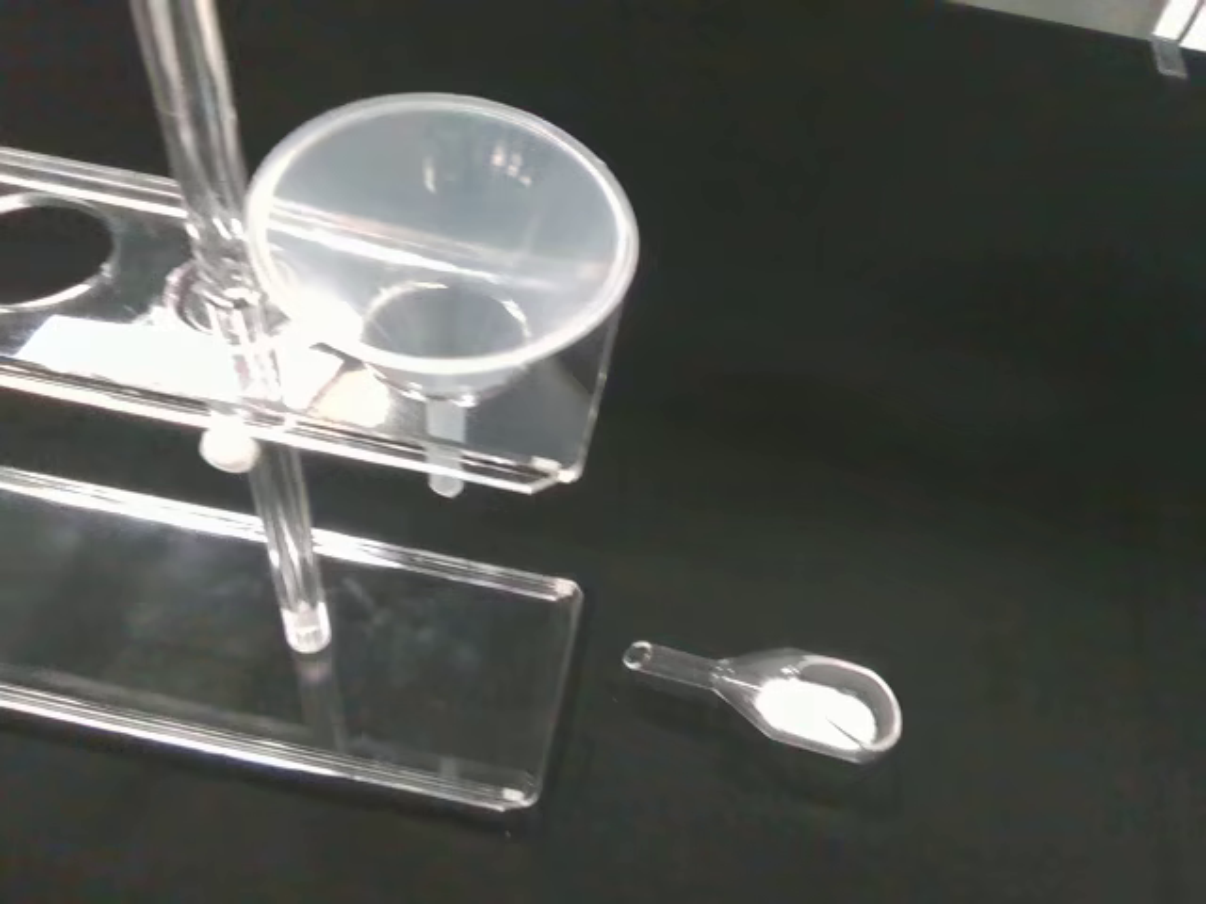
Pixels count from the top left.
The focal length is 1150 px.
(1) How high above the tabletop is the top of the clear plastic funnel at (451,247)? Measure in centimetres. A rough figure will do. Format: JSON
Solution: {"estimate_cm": 23}
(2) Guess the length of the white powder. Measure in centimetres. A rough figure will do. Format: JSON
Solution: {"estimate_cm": 5}
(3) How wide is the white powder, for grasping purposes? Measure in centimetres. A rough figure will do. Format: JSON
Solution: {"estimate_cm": 2}
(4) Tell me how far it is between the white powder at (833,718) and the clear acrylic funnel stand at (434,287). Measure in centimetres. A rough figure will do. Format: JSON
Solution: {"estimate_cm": 24}
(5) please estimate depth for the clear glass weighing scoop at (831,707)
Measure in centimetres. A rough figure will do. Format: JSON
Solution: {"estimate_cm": 45}
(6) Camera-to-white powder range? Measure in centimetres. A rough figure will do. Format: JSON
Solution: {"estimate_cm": 45}
